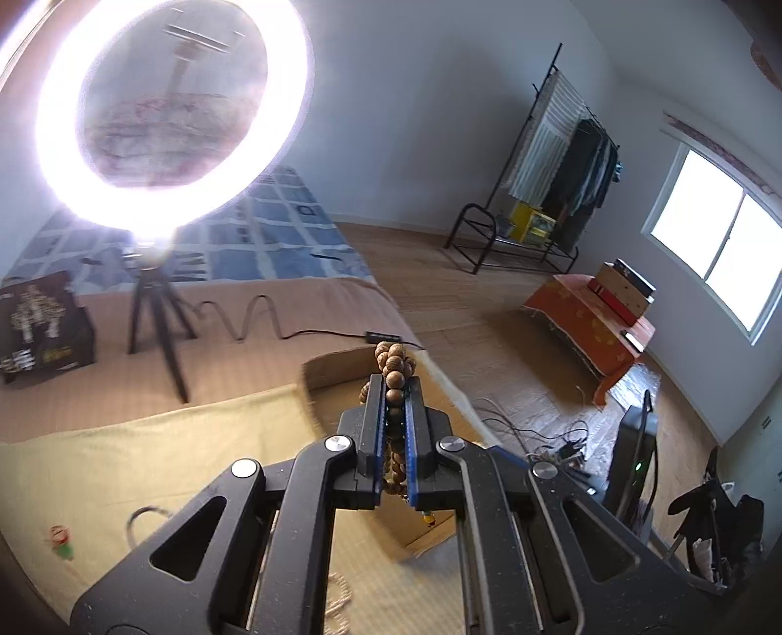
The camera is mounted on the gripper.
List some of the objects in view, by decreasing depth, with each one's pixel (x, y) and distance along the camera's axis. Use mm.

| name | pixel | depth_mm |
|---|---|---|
| metal clothes rack | [550, 258] | 2931 |
| yellow box | [532, 227] | 1961 |
| cardboard box | [609, 278] | 1479 |
| orange tablecloth | [591, 325] | 1303 |
| cardboard box | [332, 383] | 396 |

